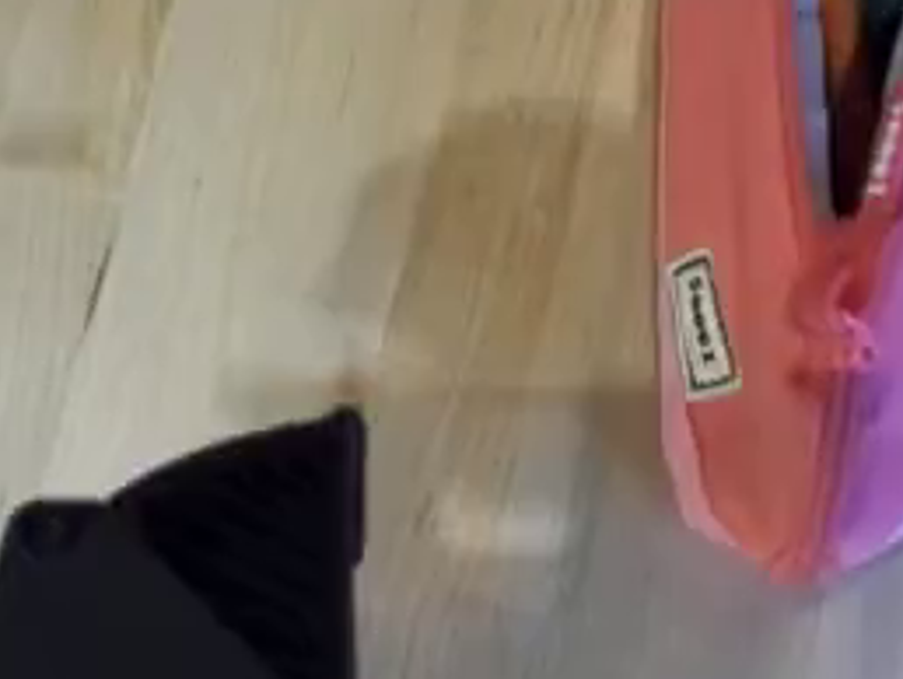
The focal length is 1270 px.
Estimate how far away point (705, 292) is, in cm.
30.7
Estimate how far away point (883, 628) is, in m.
0.349
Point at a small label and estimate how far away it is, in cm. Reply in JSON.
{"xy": [701, 330], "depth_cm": 31.2}
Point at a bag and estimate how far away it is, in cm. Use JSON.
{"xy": [834, 166], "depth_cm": 28.2}
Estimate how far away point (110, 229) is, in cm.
39.5
